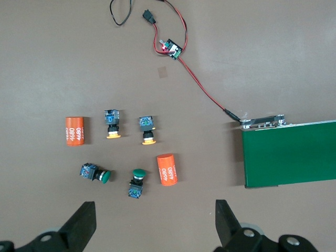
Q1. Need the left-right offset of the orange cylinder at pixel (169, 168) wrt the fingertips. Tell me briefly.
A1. 0.9 cm to the right, more or less.

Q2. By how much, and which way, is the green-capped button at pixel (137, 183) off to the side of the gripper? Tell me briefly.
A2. From here, 8.3 cm to the left.

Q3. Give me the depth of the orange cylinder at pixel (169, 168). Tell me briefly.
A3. 55.7 cm or so.

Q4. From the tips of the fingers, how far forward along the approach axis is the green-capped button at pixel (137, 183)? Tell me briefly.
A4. Looks like 40.9 cm.

